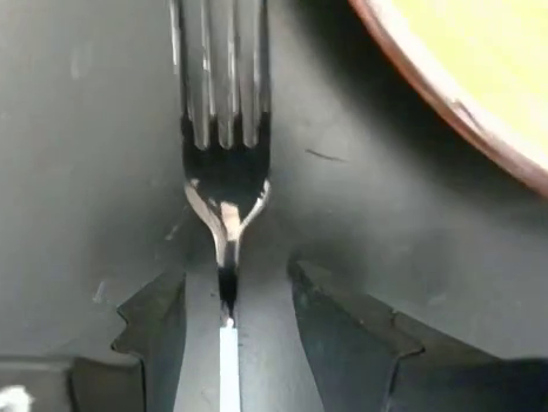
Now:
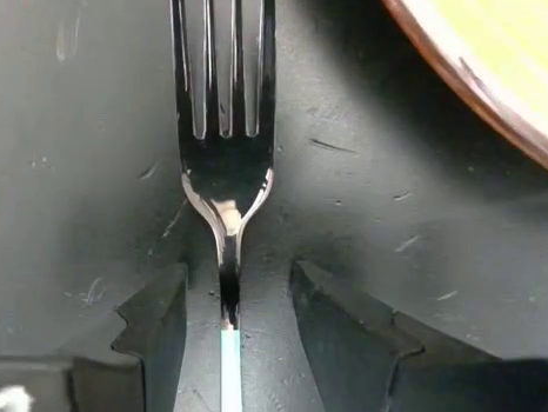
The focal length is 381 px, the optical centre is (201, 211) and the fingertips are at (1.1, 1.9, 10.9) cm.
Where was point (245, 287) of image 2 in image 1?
[244, 288]
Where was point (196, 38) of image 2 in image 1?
[197, 56]
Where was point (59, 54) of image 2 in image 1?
[74, 72]
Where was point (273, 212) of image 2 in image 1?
[272, 217]
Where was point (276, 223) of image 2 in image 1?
[276, 227]
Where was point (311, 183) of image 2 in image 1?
[308, 190]
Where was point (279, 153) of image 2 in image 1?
[276, 163]
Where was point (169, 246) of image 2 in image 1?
[174, 250]
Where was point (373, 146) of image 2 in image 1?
[367, 157]
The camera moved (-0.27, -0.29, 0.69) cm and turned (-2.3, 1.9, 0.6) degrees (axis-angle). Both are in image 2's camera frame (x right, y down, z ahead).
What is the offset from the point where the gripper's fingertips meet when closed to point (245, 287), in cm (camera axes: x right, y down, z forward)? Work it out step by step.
Match in image 1: (244, 288)
Lens distortion: small
Without the rotation = (244, 288) rotated by (2.3, -1.9, -0.6) degrees = (232, 272)
Disparity in y = 272 − 287 = -15 px
Pixels from centre = 272 − 211 = 61 px
Depth = (focal length × move down − pixels from centre × move ahead) / disparity = (381 × (-0.29) − 61 × 0.69) / (-15) = (-110.49 − 42.09) / (-15) = -152.58 / (-15) = 10.2 cm
Right of the camera = (x − centre x) × depth / focal length = (245 − 201) × 10.2 / 381 = 1.2 cm
Down from the camera = (y − centre y) × depth / focal length = (287 − 211) × 10.2 / 381 = 2.0 cm
From the fingertips = (right, down, depth) − fingertips = (1.2, 2.0, 10.2) − (1.1, 1.9, 10.9) = (0.1, 0.1, -0.7) cm
Is that point where the fingertips would close? yes
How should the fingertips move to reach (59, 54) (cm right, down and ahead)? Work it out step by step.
Match in image 1: (74, 72)
Lens distortion: small
Without the rotation = (74, 72) rotated by (2.3, -1.9, -0.6) degrees = (56, 54)
Disparity in x = 56 − 59 = -3 px, too small to triangulate
Estimated depth ≈ 10.3 cm
Right of the camera = (x − centre x) × depth / focal length = (59 − 201) × 10.3 / 381 = -3.8 cm
Down from the camera = (y − centre y) × depth / focal length = (54 − 211) × 10.3 / 381 = -4.2 cm
From the fingertips = (right, down, depth) − fingertips = (-3.8, -4.2, 10.3) − (1.1, 1.9, 10.9) = (-4.9, -6.1, -0.6) cm
Is that point where the fingertips would close? no
